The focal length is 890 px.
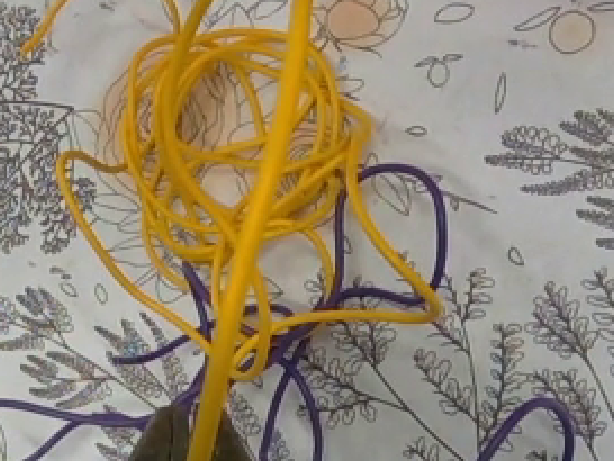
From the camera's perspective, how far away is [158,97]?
8.63 inches

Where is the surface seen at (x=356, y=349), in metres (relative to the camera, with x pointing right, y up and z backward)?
(0.011, -0.027, -0.200)

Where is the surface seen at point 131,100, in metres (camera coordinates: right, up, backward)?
(-0.046, 0.034, -0.229)

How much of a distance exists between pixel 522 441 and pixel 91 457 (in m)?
0.105

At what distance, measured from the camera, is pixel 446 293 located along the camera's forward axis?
7.69 inches

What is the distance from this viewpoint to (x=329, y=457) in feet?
0.646

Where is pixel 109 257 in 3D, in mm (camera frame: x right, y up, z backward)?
(-51, -7, -225)

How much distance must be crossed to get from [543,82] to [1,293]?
147 mm

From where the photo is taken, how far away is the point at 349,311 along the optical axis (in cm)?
19.9

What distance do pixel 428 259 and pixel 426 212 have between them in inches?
0.42

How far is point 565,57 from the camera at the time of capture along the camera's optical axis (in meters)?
0.197

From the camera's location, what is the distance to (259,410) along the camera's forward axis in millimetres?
204

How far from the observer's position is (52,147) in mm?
238

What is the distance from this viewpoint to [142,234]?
22.3 cm

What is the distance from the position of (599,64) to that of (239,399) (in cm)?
10.6

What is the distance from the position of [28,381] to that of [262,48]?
0.105 metres

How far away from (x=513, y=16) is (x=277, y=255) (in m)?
0.073

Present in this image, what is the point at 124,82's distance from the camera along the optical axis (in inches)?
9.21
